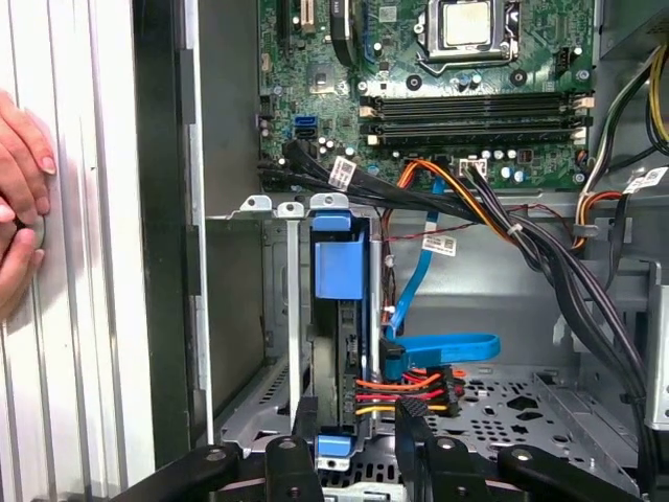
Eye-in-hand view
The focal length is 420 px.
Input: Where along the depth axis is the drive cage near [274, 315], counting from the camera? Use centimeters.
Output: 35.4 centimeters.
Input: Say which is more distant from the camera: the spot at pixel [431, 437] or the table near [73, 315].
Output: The table near [73, 315].
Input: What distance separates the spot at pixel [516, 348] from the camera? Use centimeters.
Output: 33.5 centimeters.
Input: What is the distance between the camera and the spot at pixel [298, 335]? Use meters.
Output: 0.198 meters.
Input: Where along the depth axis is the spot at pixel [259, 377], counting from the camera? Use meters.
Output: 0.315 meters.
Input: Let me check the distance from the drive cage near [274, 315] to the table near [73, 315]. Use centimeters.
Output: 20.3 centimeters.
